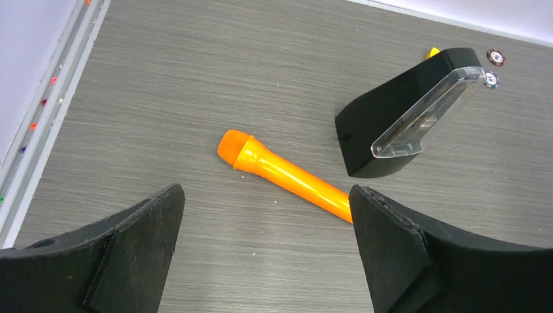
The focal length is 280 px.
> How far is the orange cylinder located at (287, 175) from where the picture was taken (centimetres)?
36.3 cm
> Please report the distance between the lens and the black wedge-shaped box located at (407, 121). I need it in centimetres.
31.5 cm
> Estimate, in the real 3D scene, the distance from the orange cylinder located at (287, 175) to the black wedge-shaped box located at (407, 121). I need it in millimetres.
156 mm
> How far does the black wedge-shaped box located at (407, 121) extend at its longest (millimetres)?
198 mm
